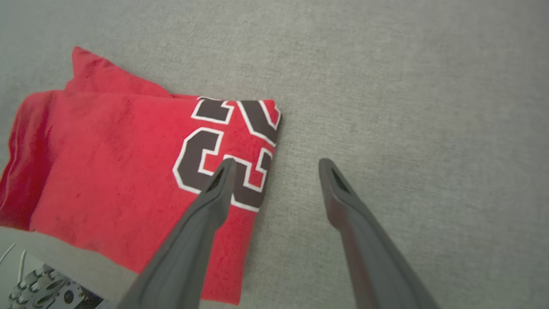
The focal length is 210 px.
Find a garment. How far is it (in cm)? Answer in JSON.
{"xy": [121, 145], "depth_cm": 15.1}
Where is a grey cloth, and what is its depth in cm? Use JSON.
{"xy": [405, 82], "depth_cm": 17.4}
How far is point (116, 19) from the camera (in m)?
0.25
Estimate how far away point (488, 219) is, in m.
0.14
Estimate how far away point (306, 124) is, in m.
0.17
